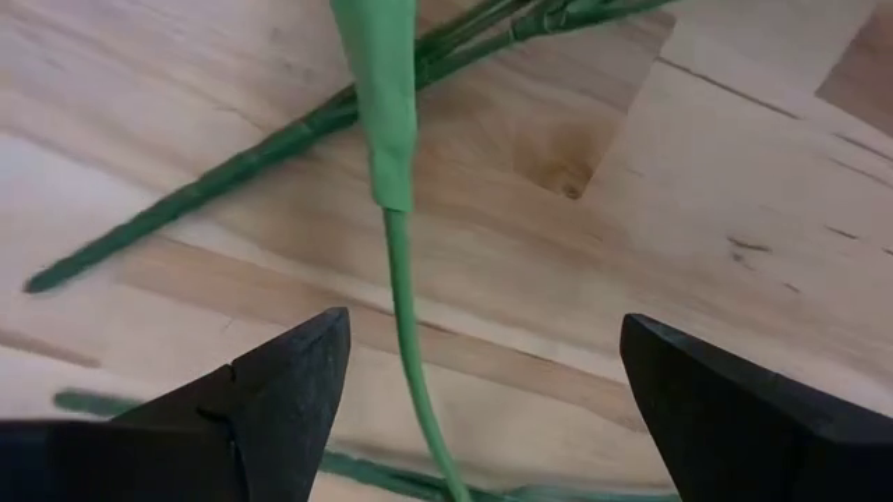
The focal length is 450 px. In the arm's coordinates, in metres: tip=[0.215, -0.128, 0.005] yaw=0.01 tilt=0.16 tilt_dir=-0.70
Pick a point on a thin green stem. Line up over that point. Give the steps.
Thin green stem: pixel (406, 307)
Going straight down, the gripper lands at: (484, 314)
Gap right in the picture ≈ -0.020 m
Gap up in the picture ≈ 0.004 m
Picture right, in the arm's axes = (cos(yaw), sin(yaw)) = (cos(0.01), sin(0.01)) = (1.000, 0.010)
Picture up, in the arm's axes = (-sin(yaw), cos(yaw)) = (-0.010, 1.000)
Move = gap right · picture right + gap up · picture up = -0.020 · (1.000, 0.010) + 0.004 · (-0.010, 1.000) = (-0.020, 0.004) m
New position = tip + move = (0.215, -0.128) + (-0.020, 0.004) = (0.195, -0.124) m
Length of the move = √((-0.020)² + 0.004²) = 0.02040 m
Lined up already (within 0.02 m)? 0.02040 ≥ 0.02, so no
